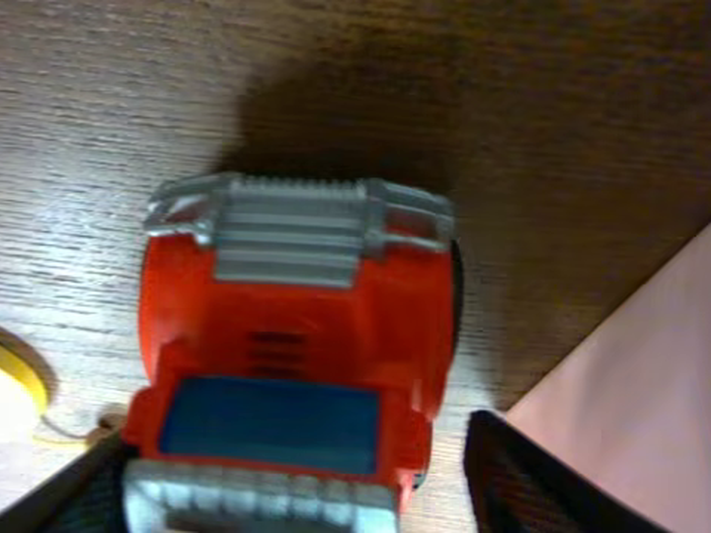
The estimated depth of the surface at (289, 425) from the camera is 2.7 in.
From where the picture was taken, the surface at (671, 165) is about 3.9 in away.
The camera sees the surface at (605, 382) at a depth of 4.8 in.
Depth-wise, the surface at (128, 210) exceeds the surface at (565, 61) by 1.0 in.
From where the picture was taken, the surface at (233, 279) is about 2.9 in away.
